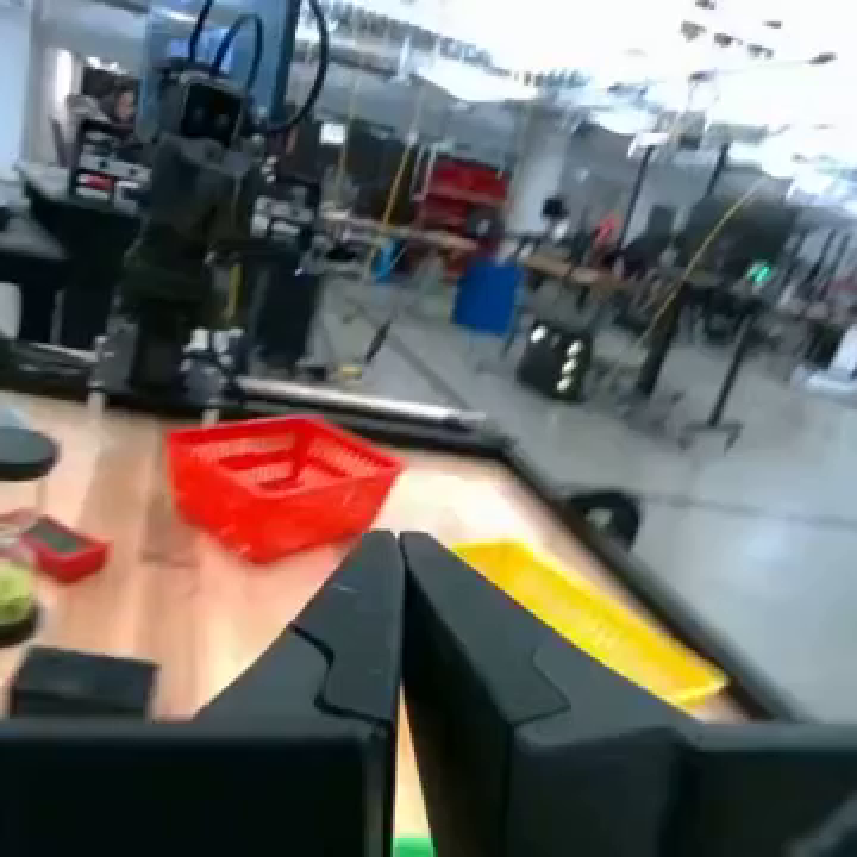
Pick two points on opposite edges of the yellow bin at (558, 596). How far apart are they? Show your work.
Physical size ≈ 15.4 cm
Edges: (476, 543), (708, 698)
Size in pixels = √((708 - 476)² + (698 - 543)²) = 279 px
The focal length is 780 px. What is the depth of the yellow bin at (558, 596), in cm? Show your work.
Depth = focal length · physical size / size in pixels = 780 · 15.4 / 279 = 43.1 cm
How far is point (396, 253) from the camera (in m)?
5.203
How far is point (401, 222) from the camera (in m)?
5.139
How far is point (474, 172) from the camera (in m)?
4.956
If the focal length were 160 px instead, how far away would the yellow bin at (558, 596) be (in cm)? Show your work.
Depth = focal length · physical size / size in pixels = 160 · 15.4 / 279 = 8.8 cm
